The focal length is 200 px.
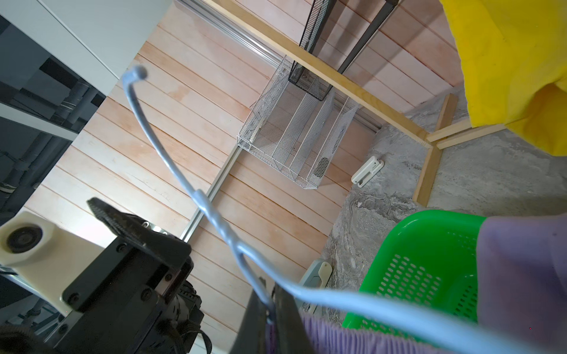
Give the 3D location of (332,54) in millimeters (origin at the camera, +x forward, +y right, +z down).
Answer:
(667, 203, -378)

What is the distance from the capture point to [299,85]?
65.3 cm

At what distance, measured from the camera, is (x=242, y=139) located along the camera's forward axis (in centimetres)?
67.0

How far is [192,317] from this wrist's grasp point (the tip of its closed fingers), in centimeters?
20.1

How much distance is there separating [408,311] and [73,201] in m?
0.934

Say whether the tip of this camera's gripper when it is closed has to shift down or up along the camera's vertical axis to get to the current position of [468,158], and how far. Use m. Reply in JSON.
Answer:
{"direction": "up", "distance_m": 0.077}

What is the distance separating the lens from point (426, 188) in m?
0.401

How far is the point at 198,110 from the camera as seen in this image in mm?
753

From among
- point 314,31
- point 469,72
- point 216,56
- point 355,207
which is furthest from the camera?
point 216,56

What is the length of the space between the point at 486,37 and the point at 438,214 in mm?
260

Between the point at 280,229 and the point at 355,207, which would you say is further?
the point at 280,229

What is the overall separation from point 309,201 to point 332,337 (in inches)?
28.05

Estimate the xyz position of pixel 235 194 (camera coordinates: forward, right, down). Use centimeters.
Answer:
(73.3, -13.7, 6.9)

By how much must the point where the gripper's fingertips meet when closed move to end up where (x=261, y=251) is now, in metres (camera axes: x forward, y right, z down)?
(0.628, -0.040, 0.212)

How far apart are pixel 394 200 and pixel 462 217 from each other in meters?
0.275

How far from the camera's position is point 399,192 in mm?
483

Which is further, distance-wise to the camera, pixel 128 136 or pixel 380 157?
pixel 128 136

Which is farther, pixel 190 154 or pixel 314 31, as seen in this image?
pixel 190 154

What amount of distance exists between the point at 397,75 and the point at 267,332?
0.726m

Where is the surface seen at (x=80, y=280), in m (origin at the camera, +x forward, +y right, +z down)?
(0.143, -0.138, 0.072)

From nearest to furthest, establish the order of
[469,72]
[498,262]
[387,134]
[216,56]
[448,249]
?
[498,262], [448,249], [469,72], [387,134], [216,56]

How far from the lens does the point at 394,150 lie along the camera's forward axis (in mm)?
593

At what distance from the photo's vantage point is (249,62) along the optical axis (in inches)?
31.35

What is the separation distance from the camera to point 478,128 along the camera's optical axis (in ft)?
1.193

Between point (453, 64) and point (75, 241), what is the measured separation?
2.509ft

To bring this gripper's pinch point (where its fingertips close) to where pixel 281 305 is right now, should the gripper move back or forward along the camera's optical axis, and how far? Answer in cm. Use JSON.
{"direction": "back", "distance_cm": 2.4}

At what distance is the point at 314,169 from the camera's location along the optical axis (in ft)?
2.181
